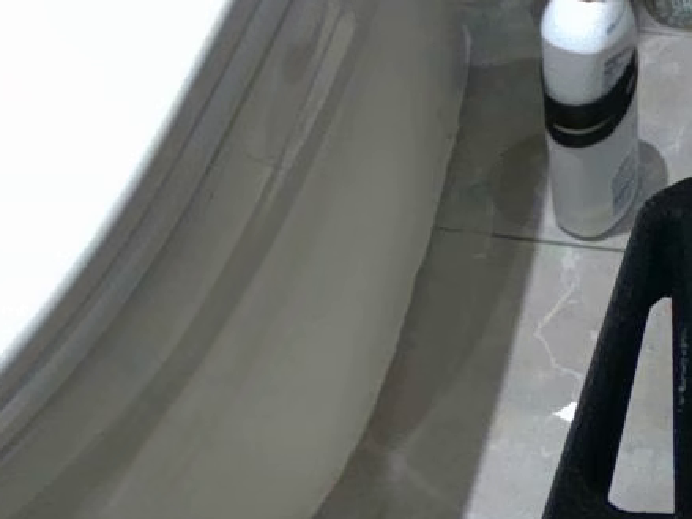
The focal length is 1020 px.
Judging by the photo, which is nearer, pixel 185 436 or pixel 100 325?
pixel 100 325

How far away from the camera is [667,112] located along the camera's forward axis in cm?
86.1

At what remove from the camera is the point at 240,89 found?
0.429m

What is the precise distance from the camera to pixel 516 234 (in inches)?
32.55

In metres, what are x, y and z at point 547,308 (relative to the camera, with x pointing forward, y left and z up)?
(0.789, -0.157, -0.038)

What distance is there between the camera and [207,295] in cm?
43.9

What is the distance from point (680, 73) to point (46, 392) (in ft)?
2.229

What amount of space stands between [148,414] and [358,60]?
0.799ft

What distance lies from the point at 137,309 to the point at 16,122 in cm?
7.6

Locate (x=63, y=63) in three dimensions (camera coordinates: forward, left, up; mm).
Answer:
(390, 95, 69)

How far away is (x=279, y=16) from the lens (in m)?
0.444

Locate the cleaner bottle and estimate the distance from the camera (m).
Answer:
(591, 101), 0.668 m

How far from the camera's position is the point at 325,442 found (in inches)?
29.27

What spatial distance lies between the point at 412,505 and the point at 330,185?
25.1 centimetres

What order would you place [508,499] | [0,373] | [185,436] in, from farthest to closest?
[508,499]
[185,436]
[0,373]

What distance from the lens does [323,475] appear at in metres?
0.751

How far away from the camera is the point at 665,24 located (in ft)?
2.978
